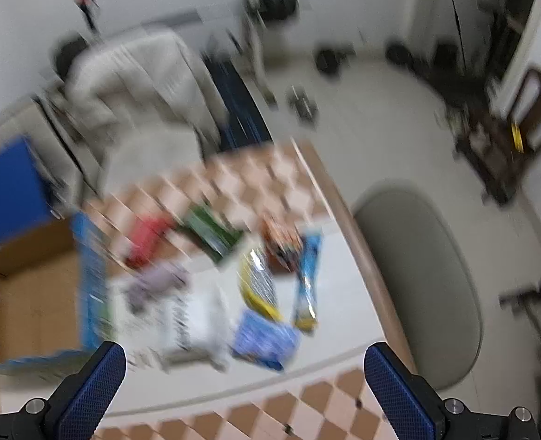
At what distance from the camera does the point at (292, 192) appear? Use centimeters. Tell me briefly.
From the lens, the point at (292, 192) is about 57.3cm away.
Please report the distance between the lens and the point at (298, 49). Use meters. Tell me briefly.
From the lens, the point at (298, 49) is about 2.126m away.
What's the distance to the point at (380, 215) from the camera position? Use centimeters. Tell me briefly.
The distance from the camera to the point at (380, 215) is 49.7cm.
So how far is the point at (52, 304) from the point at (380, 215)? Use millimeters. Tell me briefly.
The point at (52, 304) and the point at (380, 215) are 667mm apart.
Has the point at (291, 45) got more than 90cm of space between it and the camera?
yes
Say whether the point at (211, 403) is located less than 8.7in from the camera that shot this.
no
